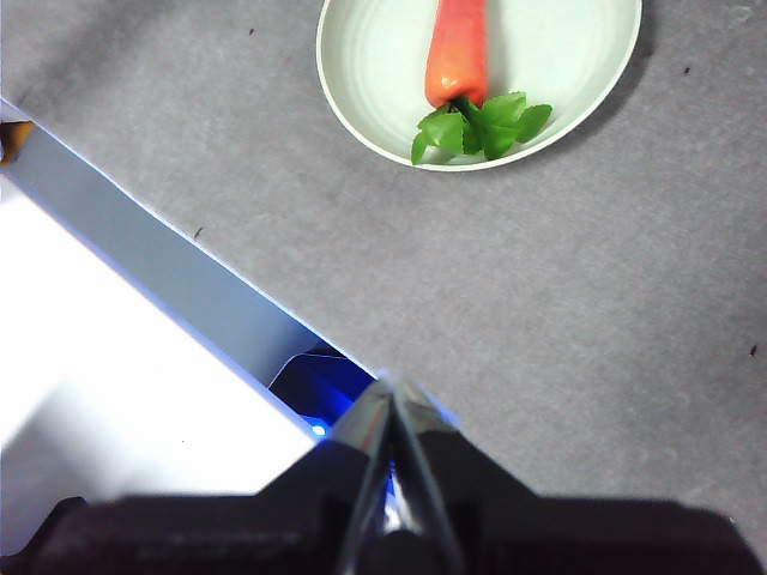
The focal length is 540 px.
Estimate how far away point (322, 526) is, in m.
0.057
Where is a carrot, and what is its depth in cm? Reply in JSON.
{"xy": [457, 66], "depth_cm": 31.5}
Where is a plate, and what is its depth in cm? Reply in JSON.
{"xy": [560, 50], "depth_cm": 34.2}
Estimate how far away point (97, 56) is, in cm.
44.4
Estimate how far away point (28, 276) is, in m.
0.416
